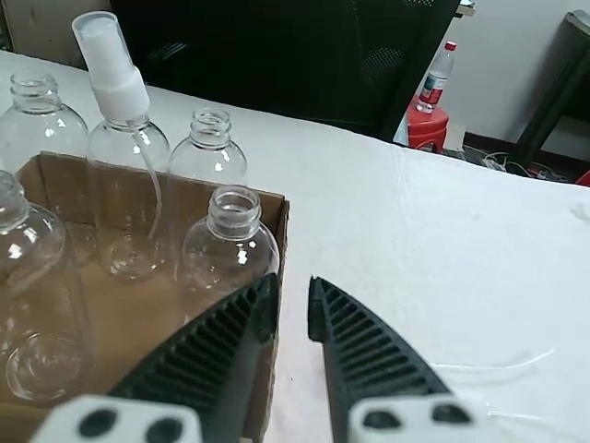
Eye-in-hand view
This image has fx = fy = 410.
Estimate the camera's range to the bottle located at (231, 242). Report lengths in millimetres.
About 151 mm

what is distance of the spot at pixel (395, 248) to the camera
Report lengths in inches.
About 12.8 in

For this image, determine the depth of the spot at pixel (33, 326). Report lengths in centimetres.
About 17.1 cm

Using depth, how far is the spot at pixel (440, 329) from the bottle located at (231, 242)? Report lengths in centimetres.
About 17.8 cm

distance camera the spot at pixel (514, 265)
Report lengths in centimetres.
About 34.0 cm

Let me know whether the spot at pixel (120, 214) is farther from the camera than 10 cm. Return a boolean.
True

